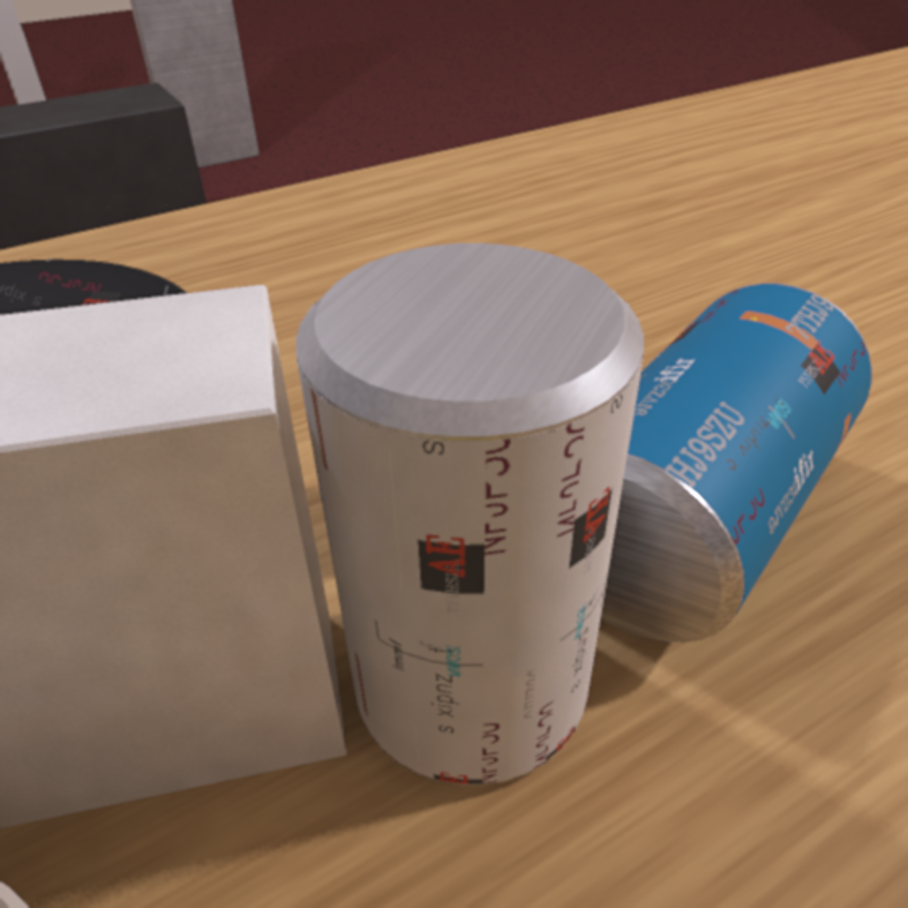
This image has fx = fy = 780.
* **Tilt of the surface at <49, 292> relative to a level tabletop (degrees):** 33
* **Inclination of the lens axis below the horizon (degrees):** 40
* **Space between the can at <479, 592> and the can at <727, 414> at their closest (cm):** 0.6
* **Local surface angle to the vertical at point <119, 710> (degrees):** 0
